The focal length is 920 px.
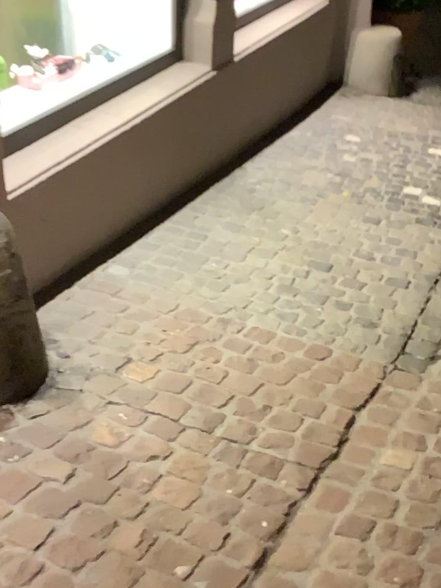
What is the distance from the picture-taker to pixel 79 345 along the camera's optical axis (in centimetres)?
270

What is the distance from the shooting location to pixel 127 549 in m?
1.92

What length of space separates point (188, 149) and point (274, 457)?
6.93 feet

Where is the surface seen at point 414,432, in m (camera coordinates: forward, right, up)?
(2.42, 0.52, -0.37)

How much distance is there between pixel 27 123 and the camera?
307 cm

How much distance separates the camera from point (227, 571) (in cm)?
188

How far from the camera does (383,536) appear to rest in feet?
6.59

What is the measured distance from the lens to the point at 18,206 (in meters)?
2.81

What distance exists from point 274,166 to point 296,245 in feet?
3.37

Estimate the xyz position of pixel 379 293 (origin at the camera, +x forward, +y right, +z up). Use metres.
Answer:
(3.25, 0.57, 0.00)

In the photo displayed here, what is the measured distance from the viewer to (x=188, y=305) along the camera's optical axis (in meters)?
3.03

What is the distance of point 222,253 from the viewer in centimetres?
348

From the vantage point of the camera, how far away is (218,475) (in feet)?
7.17

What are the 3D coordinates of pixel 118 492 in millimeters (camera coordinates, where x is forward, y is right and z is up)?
(2086, -232, -453)
